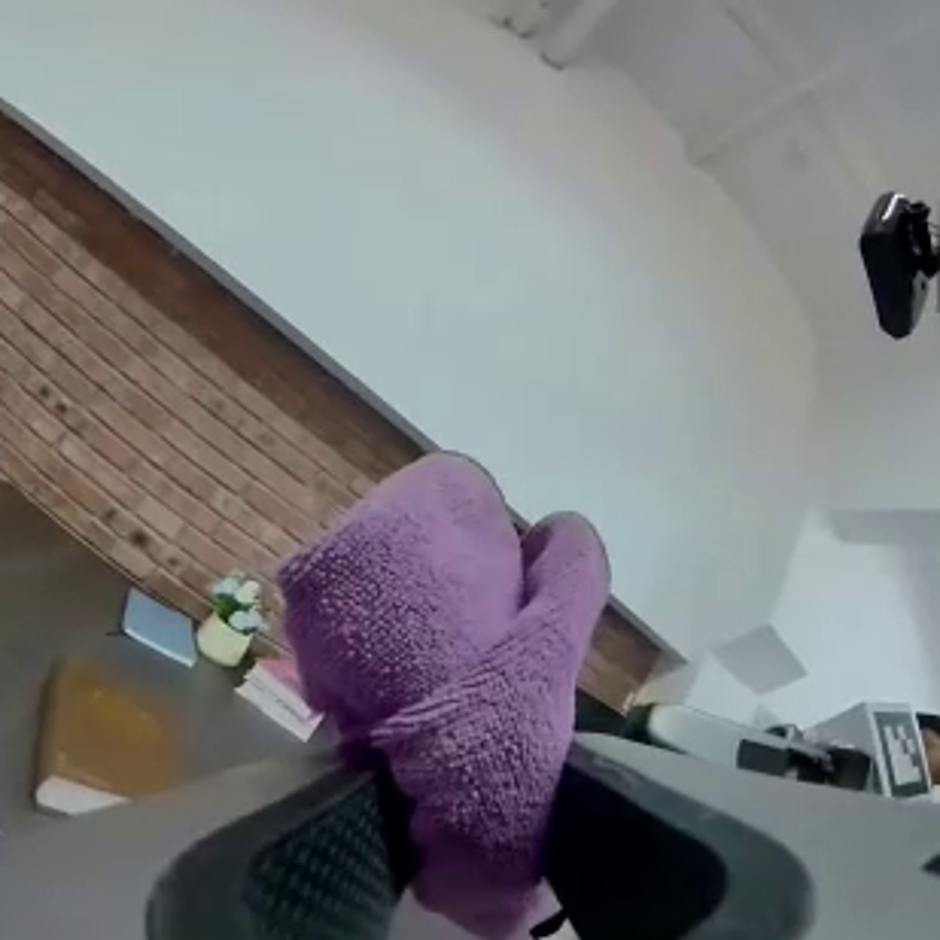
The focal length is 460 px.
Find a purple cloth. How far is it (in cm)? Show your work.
Pixel: (439, 634)
Edge pixels: (296, 654), (572, 719)
Size in the image = sqrt((572 - 296)**2 + (719 - 654)**2) = 284 px
Physical size ~ 6.1 cm
Depth = focal length * physical size / size in the image = 460 * 6.1 / 284 = 9.9 cm
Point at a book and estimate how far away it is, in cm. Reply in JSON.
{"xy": [107, 743], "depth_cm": 36.0}
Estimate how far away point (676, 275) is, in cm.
141.5
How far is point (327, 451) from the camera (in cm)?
110.3
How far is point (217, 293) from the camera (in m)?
0.98
